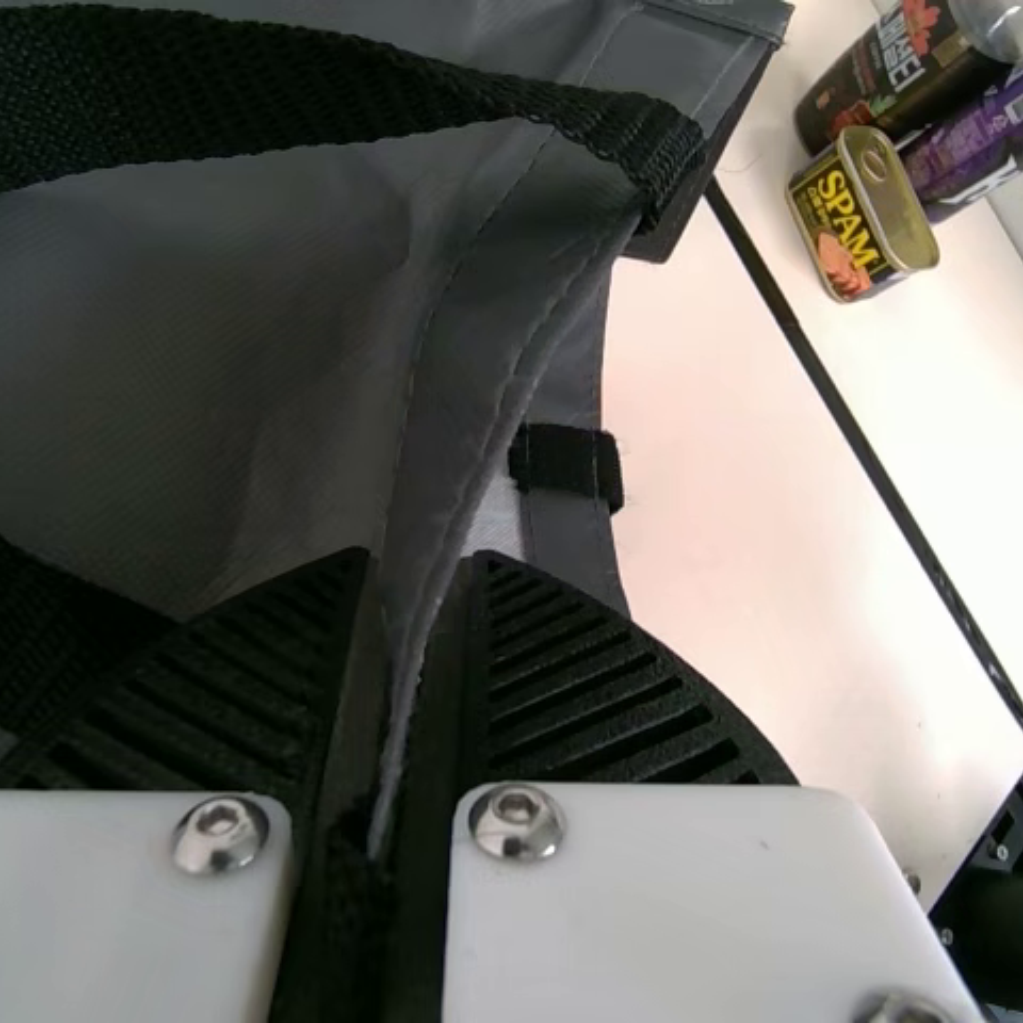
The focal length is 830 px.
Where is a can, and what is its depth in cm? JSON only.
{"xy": [853, 203], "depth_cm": 46.4}
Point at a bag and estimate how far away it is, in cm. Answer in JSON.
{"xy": [201, 303], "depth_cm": 21.3}
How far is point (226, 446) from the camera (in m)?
0.216
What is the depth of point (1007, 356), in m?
0.582
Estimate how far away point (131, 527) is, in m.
0.201
